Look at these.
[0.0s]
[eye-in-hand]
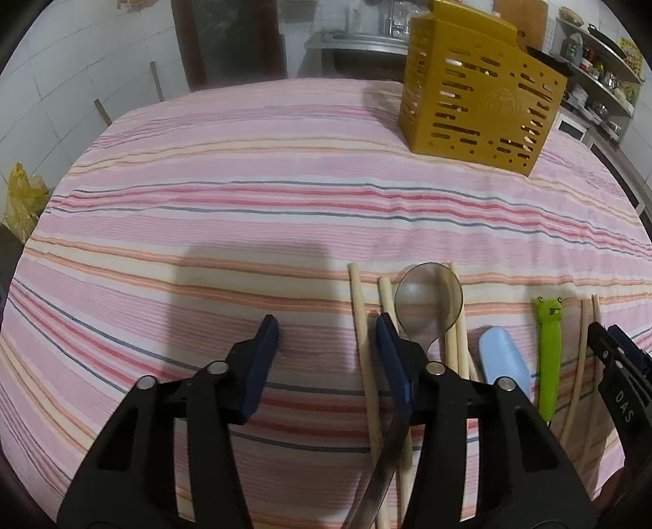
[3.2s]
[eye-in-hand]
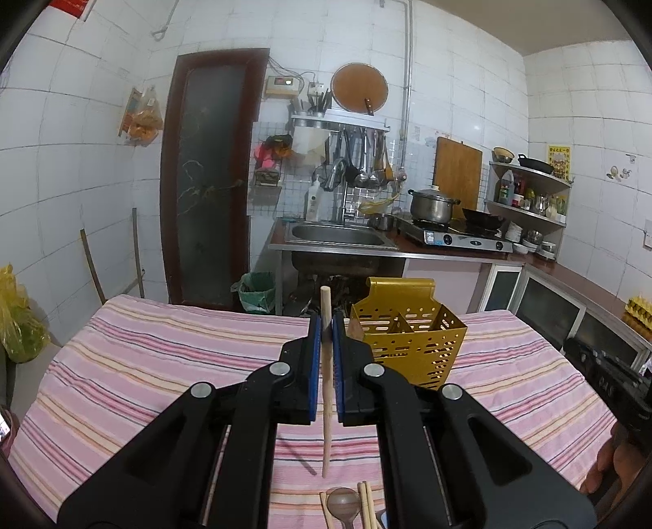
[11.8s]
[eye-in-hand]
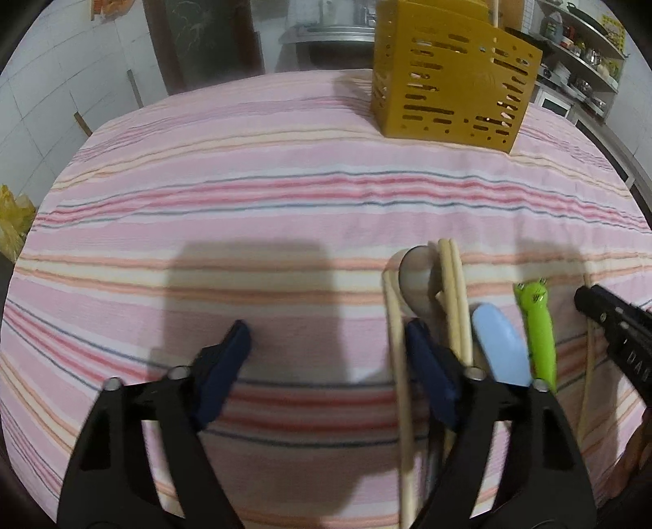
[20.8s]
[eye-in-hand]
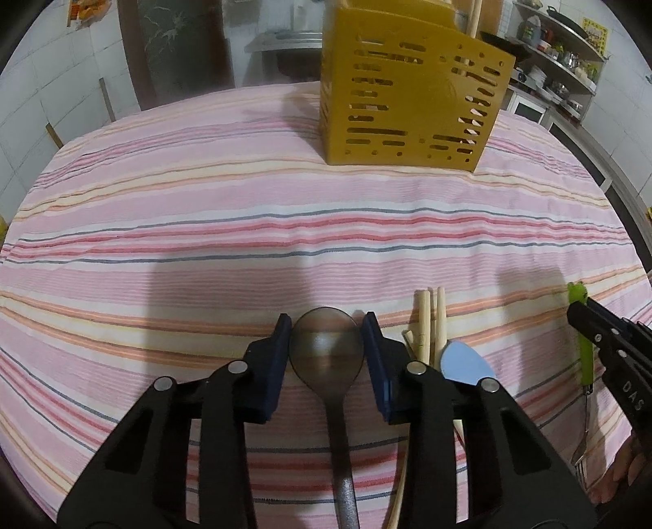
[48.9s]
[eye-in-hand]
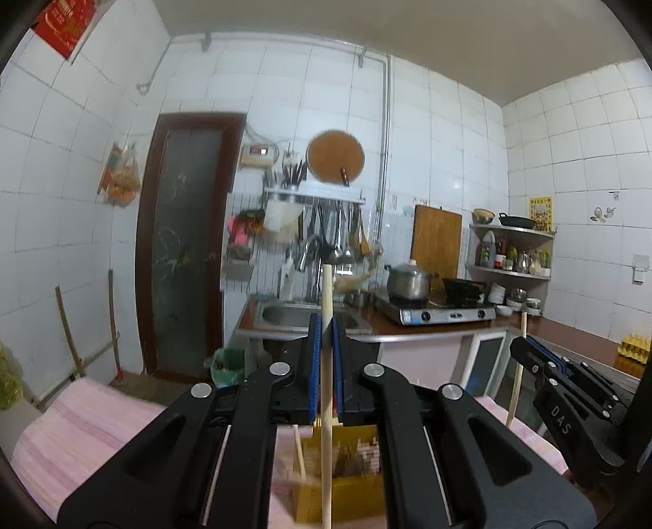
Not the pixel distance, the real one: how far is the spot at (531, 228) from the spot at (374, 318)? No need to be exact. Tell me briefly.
1399mm or so.
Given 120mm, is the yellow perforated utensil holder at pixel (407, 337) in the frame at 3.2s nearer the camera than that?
No
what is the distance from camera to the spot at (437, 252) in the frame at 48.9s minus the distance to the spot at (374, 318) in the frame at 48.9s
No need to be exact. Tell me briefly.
Something like 405mm.
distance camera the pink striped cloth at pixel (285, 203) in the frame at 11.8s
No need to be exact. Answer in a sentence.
I'd say 159mm.
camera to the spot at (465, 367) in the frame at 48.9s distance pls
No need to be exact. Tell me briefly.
About 1185mm.
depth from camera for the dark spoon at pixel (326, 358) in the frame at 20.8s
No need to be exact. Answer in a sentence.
It's 109mm away.
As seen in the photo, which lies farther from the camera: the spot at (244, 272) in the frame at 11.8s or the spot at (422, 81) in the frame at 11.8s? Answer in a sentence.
The spot at (422, 81) in the frame at 11.8s is deeper.
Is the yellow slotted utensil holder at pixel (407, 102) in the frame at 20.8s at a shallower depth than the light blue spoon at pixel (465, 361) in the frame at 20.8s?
No
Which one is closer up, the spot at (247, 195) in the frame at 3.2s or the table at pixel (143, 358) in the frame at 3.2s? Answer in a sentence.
It looks like the table at pixel (143, 358) in the frame at 3.2s is nearer.
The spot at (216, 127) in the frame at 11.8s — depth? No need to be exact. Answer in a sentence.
Its depth is about 220mm.
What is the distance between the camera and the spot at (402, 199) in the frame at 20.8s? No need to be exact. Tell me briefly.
Estimated at 173mm.
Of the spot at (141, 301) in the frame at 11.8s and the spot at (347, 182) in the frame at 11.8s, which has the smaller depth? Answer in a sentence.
That's the spot at (141, 301) in the frame at 11.8s.
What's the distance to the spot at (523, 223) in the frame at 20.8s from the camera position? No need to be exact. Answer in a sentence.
It's roughly 171mm from the lens.
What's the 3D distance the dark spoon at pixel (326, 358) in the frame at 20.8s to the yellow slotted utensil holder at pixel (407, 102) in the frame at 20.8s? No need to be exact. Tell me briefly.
Roughly 179mm.
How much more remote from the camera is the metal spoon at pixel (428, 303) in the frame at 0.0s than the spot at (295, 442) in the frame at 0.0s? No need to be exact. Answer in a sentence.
The metal spoon at pixel (428, 303) in the frame at 0.0s is farther by 34mm.
